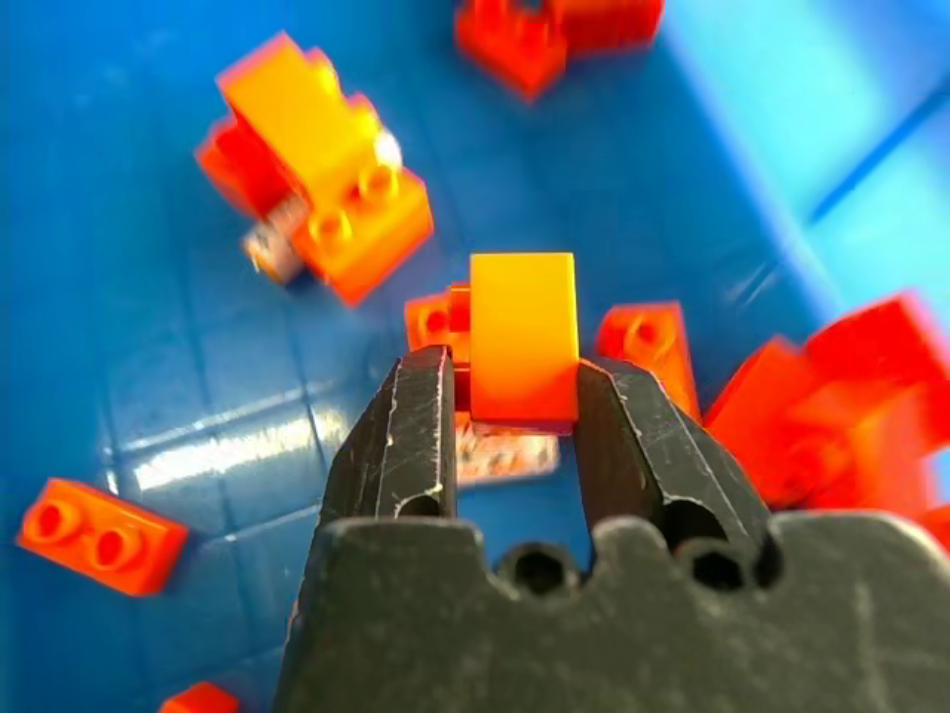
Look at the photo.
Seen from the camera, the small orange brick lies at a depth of 3.9 in.
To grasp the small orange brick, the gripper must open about 0.7 in.
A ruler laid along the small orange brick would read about 1.2 in.
